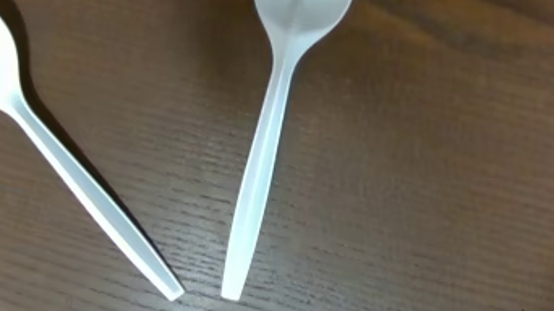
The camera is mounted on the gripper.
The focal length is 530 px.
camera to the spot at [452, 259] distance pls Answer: Looks like 21.6 centimetres.
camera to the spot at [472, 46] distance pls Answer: Looks like 20.2 centimetres.
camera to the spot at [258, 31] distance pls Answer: Looks like 20.4 centimetres.
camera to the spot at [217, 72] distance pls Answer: Looks like 20.7 centimetres.
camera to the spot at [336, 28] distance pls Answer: Looks like 20.2 centimetres.
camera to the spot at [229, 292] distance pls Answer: Looks like 22.1 centimetres.
